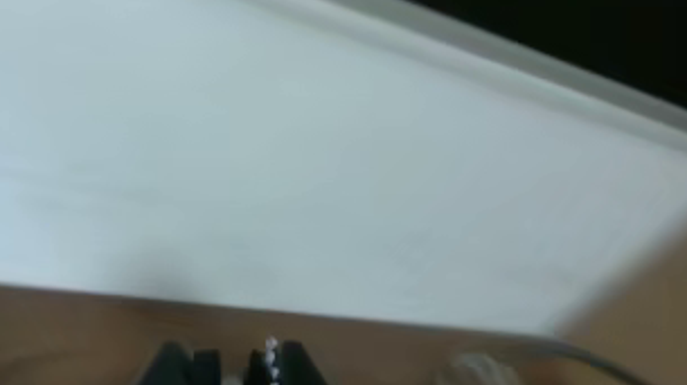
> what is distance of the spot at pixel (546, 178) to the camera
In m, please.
0.841
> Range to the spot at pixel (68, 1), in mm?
472
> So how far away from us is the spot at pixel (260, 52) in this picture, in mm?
568
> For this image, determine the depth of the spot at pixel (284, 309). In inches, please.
33.4
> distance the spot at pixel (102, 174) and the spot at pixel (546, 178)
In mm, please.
486
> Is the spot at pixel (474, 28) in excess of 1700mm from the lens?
no
